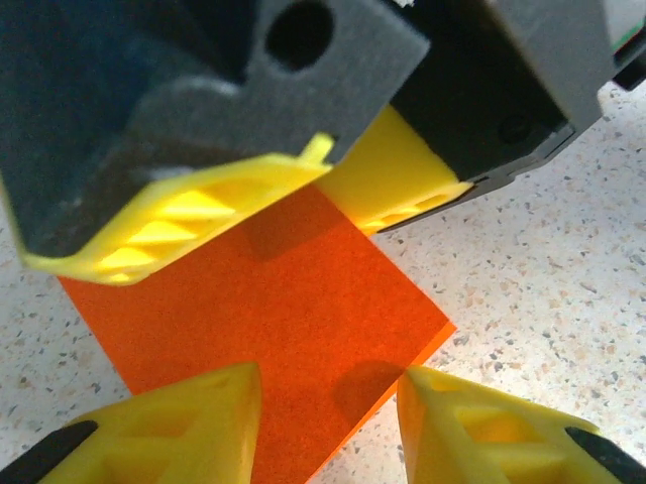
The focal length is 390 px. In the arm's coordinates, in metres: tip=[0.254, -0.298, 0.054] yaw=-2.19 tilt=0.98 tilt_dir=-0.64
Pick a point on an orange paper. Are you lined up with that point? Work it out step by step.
Orange paper: pixel (293, 292)
Where the gripper would land, going straight down: (328, 386)
Error right in the picture ≈ -0.009 m
Error up in the picture ≈ 0.022 m
Picture right, in the arm's axes = (cos(yaw), sin(yaw)) = (cos(-2.19), sin(-2.19)) = (-0.580, -0.814)
Picture up, in the arm's axes = (-sin(yaw), cos(yaw)) = (0.814, -0.580)
Move = error right × picture right + error up × picture up = -0.009 × (-0.580, -0.814) + 0.022 × (0.814, -0.580) = (0.023, -0.005) m
New position = tip + move = (0.254, -0.298) + (0.023, -0.005) = (0.277, -0.303) m
Length of the move = √(0.023² + (-0.005)²) = 0.024 m
Lined up (within 0.02 m)? 0.024 ≥ 0.02, so no
